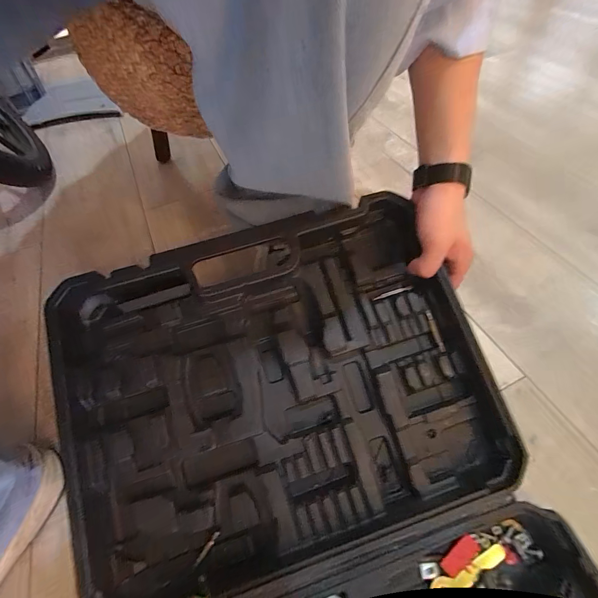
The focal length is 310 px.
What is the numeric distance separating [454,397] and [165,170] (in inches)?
29.65

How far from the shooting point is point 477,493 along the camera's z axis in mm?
292

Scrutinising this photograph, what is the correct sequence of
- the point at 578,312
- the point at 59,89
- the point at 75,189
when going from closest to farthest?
1. the point at 578,312
2. the point at 75,189
3. the point at 59,89

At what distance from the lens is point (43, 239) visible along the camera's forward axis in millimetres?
627

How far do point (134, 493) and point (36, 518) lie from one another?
0.427 ft

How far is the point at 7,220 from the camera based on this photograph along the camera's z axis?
66.1 cm

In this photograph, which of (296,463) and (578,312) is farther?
(578,312)

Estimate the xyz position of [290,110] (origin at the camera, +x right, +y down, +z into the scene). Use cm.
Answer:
(-0.5, -12.2, 20.0)

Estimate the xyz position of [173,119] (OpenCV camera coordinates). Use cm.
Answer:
(-18.7, -26.7, 46.0)

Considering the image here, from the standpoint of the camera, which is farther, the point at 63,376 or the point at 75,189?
the point at 75,189

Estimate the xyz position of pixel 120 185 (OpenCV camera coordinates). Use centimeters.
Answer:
(-41.3, -26.2, 71.4)

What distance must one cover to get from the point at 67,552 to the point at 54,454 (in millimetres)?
102

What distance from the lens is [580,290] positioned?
1.503ft

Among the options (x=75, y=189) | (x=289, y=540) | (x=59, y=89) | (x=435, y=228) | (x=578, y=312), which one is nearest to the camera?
(x=289, y=540)

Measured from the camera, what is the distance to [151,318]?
0.35m

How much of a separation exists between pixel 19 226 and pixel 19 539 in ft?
1.99

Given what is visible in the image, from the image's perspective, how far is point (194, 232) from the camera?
597 millimetres

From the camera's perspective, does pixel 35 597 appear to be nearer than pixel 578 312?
Yes

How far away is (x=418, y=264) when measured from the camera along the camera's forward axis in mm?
342

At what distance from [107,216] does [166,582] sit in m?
0.63

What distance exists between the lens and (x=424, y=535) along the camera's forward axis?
11.29 inches

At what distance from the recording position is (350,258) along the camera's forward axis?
14.44 inches

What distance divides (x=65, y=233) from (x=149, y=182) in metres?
0.20
